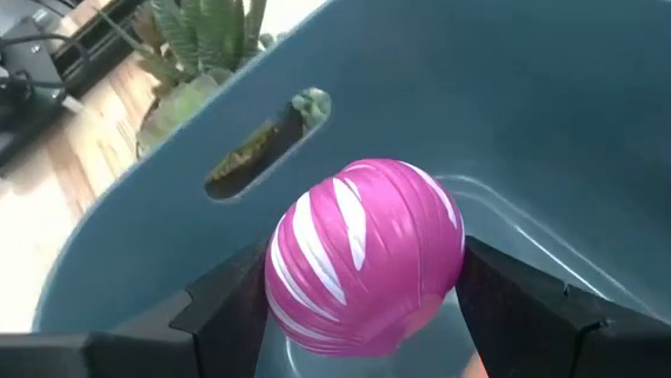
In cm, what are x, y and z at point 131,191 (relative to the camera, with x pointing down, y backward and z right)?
(0.1, -12.6, -6.9)

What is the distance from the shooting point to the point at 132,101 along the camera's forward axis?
34.2 cm

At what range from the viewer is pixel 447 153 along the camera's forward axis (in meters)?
0.191

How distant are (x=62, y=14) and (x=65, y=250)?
498 millimetres

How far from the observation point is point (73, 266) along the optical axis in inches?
4.63

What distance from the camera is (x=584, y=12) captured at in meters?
0.107

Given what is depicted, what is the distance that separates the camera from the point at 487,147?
17.9 centimetres

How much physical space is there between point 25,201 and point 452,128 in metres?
0.368

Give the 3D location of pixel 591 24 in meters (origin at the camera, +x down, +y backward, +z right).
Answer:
(-0.046, -0.108, 0.072)

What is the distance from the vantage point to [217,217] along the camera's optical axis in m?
0.150

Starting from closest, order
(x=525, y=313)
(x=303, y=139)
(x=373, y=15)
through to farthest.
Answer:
(x=525, y=313)
(x=373, y=15)
(x=303, y=139)

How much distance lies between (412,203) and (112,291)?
0.107 m

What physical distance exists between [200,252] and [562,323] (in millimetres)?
128

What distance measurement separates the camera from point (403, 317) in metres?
0.087

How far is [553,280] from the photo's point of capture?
77 mm

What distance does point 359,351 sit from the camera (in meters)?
0.090

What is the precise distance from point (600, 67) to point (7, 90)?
1.486 feet

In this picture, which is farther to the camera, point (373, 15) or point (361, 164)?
point (373, 15)

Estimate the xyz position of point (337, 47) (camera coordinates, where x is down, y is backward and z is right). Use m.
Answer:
(-0.051, -0.139, 0.001)

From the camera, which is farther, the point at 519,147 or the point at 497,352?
the point at 519,147

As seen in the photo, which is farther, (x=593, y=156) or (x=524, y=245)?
(x=524, y=245)

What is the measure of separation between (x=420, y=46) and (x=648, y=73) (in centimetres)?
7.1

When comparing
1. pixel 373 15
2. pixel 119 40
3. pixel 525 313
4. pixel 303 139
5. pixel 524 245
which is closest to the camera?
pixel 525 313
